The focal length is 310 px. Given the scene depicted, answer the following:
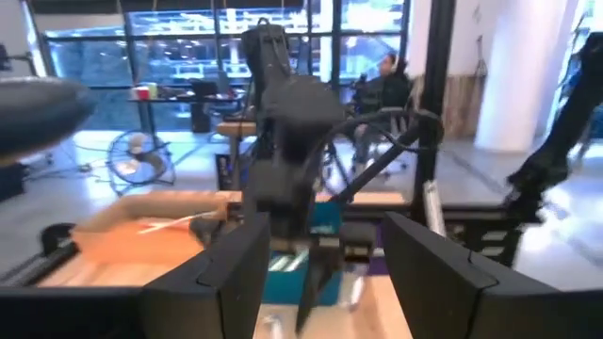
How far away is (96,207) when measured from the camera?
270.5 centimetres

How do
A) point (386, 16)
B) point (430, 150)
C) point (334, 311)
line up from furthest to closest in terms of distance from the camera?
point (386, 16)
point (430, 150)
point (334, 311)

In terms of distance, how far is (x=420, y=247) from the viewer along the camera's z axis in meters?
0.079

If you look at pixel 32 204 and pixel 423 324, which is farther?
pixel 32 204

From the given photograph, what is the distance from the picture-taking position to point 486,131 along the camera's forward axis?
4.153 m

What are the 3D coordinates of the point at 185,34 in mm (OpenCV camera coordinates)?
(-1601, -1872, 4104)

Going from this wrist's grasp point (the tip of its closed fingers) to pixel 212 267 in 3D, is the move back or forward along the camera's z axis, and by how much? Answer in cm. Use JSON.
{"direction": "back", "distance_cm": 4.5}

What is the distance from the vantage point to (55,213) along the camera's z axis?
2.575m

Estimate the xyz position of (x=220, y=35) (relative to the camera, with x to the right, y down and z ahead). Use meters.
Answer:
(-1.124, -1.851, 4.094)

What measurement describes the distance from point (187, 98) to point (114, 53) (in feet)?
4.091

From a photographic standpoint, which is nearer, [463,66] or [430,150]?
[430,150]

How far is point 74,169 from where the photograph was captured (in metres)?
3.611

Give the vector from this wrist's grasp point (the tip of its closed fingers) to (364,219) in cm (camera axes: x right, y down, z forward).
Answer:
(13.3, 9.2, 61.1)

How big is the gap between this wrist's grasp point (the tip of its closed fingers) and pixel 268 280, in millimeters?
383

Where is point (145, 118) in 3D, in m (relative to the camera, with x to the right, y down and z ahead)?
(-2.233, -0.770, 4.295)

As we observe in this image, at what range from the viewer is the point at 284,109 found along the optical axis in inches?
11.45

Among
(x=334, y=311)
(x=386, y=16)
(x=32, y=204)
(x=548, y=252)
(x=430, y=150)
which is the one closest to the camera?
(x=334, y=311)

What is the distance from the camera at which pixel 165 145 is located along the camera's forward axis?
3415 millimetres

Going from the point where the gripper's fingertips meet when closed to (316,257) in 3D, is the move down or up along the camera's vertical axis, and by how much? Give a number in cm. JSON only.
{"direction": "down", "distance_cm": 5.9}

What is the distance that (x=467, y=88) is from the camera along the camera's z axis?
4.326m

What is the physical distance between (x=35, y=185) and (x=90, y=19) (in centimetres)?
238.4

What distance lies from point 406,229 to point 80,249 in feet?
2.231

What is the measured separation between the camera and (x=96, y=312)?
0.112 ft

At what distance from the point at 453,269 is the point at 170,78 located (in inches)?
187.49

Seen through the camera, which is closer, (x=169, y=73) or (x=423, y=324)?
(x=423, y=324)

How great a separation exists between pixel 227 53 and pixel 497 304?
4.568m

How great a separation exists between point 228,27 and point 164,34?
0.881m
